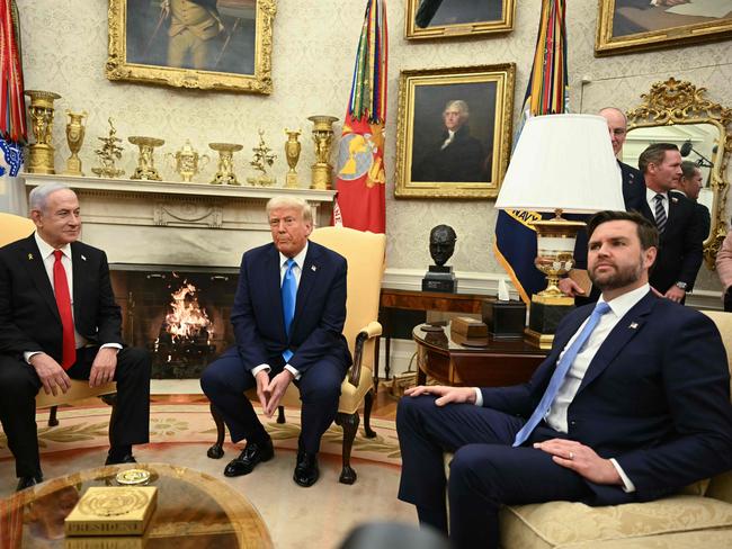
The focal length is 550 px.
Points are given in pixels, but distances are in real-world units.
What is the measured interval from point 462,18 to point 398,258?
2.23 metres

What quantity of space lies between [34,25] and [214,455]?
13.7 feet

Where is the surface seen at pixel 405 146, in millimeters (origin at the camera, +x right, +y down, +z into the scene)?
(371, -1187, 5133)

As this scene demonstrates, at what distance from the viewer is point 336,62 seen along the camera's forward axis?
207 inches

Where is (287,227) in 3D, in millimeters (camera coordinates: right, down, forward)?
(-429, -256, 3029)

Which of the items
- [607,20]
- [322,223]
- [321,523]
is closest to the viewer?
[321,523]

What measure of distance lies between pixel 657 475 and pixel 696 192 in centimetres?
325

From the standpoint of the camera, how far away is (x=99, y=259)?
3084 millimetres

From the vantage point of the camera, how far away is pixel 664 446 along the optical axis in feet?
5.18

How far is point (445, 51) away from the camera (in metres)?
5.05

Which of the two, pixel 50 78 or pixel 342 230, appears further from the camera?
pixel 50 78

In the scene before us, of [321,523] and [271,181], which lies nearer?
[321,523]

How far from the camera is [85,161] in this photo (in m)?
5.00

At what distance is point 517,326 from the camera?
2631 mm

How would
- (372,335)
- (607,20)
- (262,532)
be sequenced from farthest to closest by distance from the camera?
(607,20)
(372,335)
(262,532)

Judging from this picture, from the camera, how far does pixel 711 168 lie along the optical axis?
161 inches

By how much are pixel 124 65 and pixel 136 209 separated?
50.5 inches

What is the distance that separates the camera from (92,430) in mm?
3520

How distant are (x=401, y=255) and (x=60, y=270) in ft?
10.2

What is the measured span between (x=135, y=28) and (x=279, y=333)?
3.50m

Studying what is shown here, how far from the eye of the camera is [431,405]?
2.03 metres

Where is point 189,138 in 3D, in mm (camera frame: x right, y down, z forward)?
(-1644, -1266, 5156)

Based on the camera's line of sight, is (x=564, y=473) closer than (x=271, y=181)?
Yes
